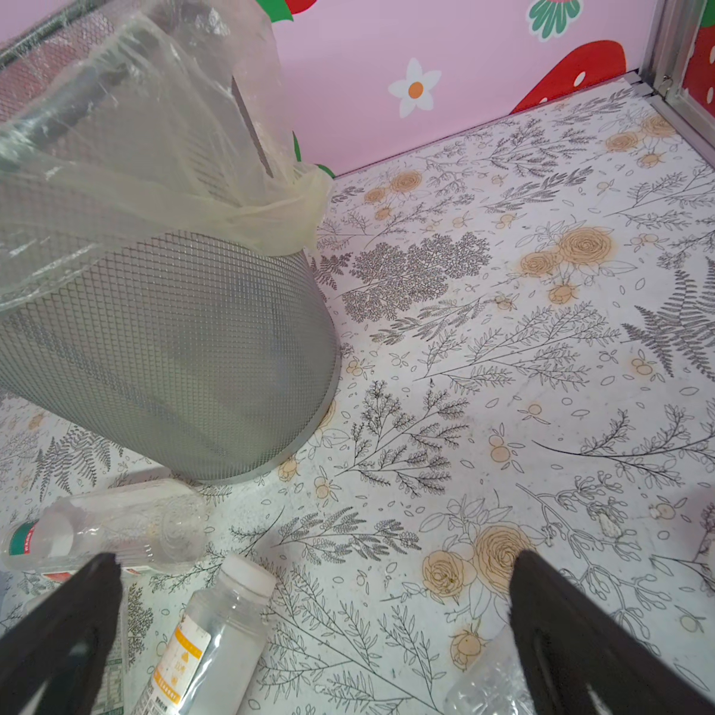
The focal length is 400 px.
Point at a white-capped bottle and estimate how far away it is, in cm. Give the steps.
Position in the image: (201, 676)
Edge pixels: (175, 629), (253, 671)
Apparent size = √((253 − 175)² + (671 − 629)²) = 89 px
Real size ≈ 5.6 cm
Distance from the camera = focal length × real size / apparent size = 400 × 5.6 / 89 = 25.2 cm
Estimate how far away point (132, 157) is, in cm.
15.7
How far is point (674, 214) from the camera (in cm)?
35.1
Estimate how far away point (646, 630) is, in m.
0.22
